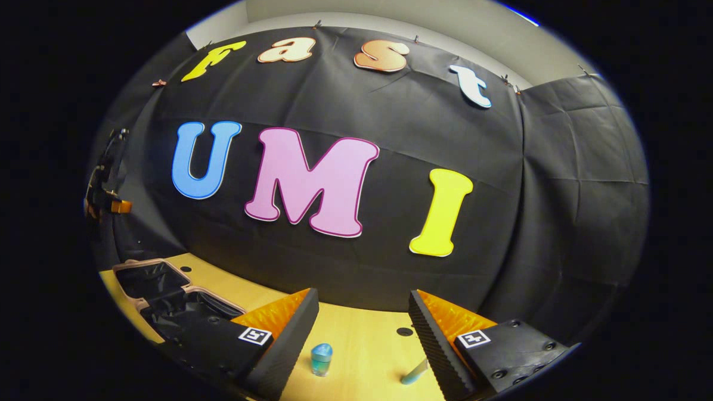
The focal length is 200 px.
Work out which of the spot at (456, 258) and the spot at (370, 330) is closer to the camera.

The spot at (370, 330).

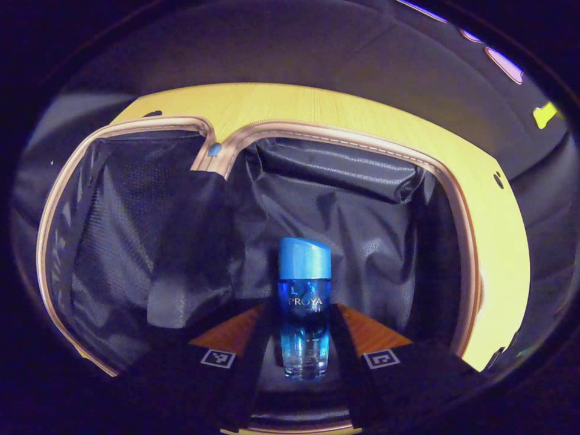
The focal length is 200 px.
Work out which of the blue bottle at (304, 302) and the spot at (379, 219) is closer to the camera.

The blue bottle at (304, 302).

